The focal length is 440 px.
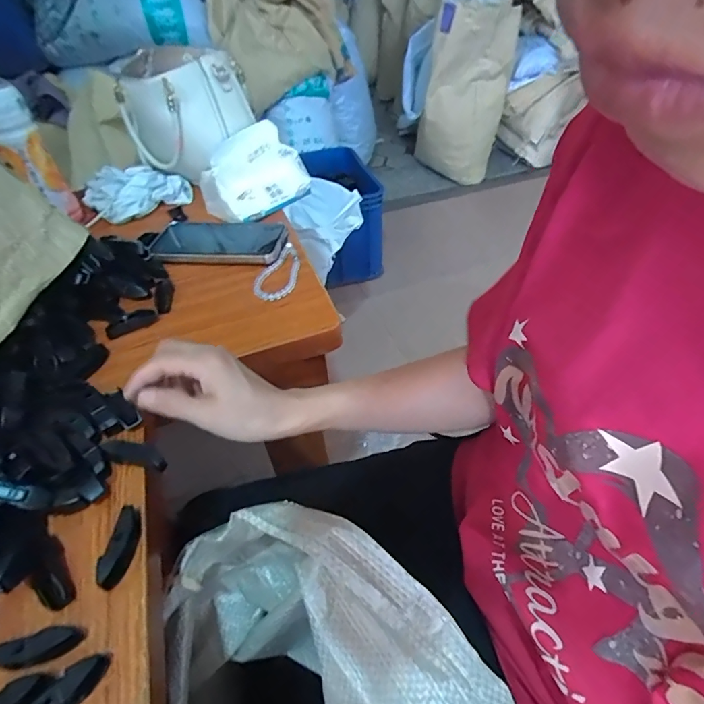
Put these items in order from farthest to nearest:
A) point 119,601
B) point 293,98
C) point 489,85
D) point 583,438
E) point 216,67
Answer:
point 489,85, point 293,98, point 216,67, point 119,601, point 583,438

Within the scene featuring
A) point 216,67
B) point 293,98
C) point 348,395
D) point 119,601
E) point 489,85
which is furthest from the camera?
point 489,85

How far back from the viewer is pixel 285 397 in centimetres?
35.0

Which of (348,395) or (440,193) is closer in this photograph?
(348,395)

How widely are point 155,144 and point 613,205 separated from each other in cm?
67.8

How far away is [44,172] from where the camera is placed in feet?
1.949

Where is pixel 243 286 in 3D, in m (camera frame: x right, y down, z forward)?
(-0.126, -0.076, 0.516)

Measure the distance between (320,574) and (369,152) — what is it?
2.010m

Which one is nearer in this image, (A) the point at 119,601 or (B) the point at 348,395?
(A) the point at 119,601

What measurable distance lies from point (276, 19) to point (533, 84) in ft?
3.356

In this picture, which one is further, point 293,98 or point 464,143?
point 464,143

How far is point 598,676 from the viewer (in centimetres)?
24.3

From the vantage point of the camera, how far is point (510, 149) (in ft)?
6.271

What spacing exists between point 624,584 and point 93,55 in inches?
72.51

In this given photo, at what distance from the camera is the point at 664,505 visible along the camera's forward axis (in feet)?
0.602

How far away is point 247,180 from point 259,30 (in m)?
1.181

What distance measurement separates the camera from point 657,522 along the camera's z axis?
186 millimetres

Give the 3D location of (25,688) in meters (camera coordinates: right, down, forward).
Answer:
(-0.179, 0.184, 0.244)

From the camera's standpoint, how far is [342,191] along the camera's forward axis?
3.350 ft

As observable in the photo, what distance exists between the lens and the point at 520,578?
0.960 ft

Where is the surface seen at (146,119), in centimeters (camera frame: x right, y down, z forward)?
(-29.5, -33.3, 63.8)

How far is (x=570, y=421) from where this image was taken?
8.54 inches

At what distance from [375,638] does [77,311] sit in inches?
16.55
